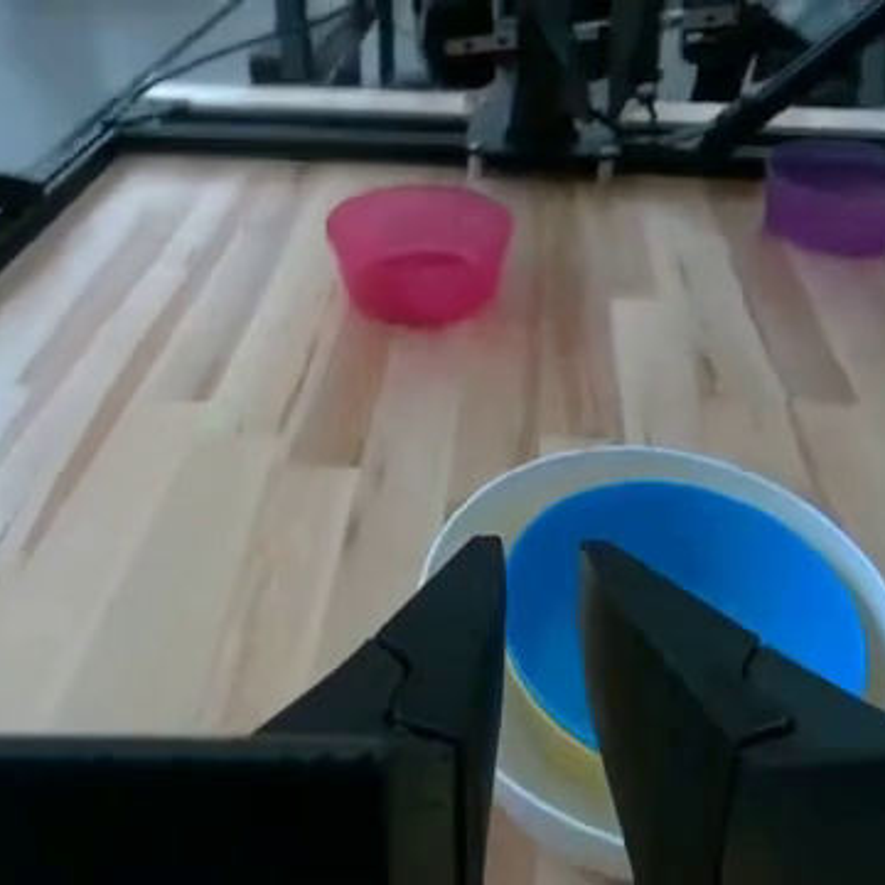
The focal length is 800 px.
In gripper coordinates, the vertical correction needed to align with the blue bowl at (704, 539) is 8.7 centimeters down.
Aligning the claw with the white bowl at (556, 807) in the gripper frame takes 1.3 centimeters right and 11.8 centimeters down.
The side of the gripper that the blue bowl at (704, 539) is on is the right.
